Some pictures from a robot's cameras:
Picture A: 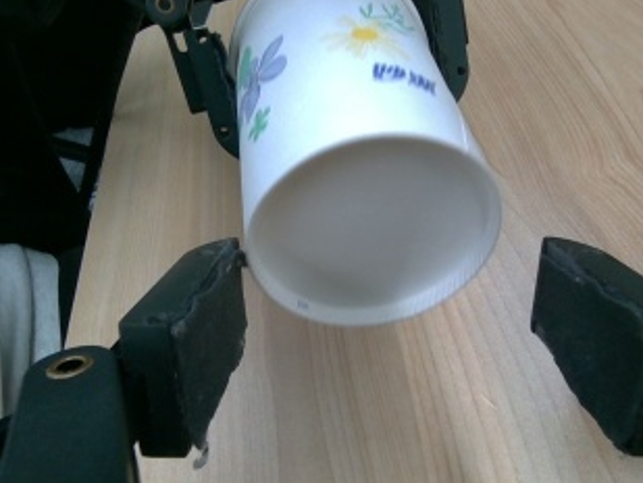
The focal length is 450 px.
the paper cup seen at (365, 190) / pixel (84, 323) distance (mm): 223
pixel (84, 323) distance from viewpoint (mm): 261
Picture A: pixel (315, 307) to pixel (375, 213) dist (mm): 31
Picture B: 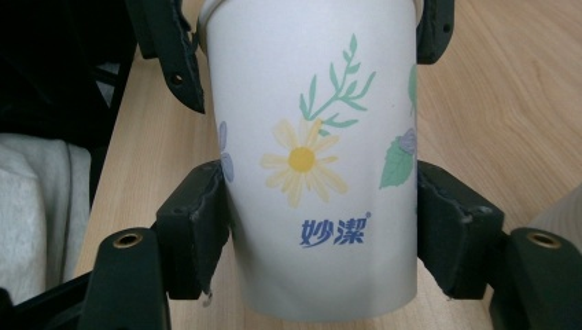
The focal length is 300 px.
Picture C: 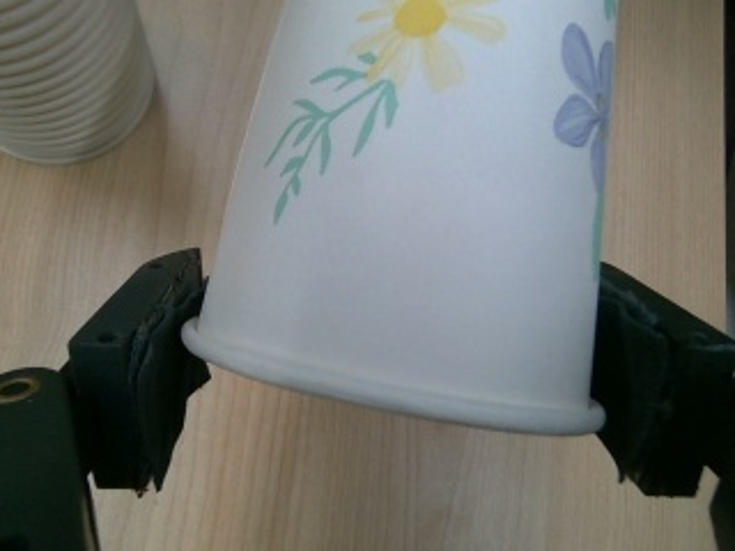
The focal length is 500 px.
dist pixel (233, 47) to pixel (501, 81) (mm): 172
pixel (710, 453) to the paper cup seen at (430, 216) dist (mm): 56
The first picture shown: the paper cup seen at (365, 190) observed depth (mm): 98
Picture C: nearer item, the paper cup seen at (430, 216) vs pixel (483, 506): paper cup seen at (430, 216)
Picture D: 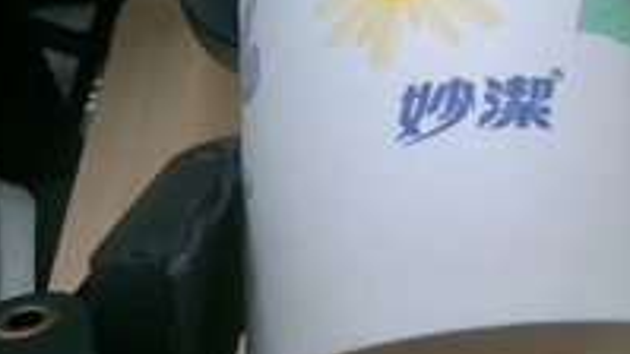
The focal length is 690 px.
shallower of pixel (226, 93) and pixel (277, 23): pixel (277, 23)
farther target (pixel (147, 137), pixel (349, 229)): pixel (147, 137)
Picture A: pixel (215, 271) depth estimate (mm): 85
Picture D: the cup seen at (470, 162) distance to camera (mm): 67
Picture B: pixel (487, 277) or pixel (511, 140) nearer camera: pixel (487, 277)
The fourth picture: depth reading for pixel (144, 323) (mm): 71
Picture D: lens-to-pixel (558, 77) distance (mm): 69
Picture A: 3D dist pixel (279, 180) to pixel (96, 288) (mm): 221
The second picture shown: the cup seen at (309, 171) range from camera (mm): 73
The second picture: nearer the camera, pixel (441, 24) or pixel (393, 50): pixel (393, 50)
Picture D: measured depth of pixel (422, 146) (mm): 69
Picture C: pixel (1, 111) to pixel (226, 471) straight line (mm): 138
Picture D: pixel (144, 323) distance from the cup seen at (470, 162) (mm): 36
